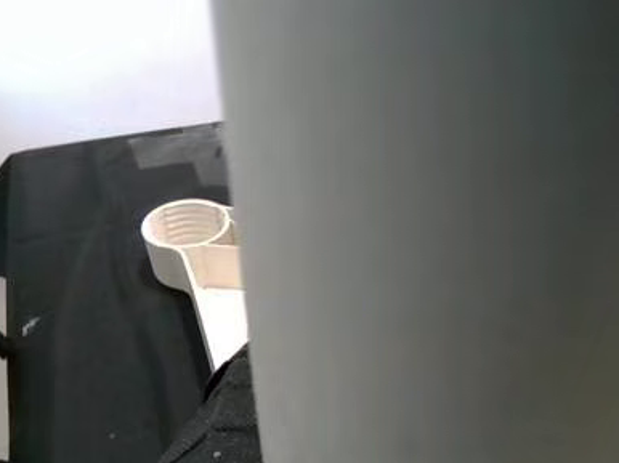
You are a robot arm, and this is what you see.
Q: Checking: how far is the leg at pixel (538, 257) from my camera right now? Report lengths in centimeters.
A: 4.5 cm
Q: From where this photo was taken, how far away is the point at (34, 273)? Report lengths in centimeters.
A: 45.0 cm
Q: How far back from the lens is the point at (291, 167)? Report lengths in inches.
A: 2.0 in
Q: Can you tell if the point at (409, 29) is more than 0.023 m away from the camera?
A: Yep
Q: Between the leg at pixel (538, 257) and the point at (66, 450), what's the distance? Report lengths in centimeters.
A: 33.6 cm
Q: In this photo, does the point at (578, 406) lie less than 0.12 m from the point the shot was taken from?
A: Yep
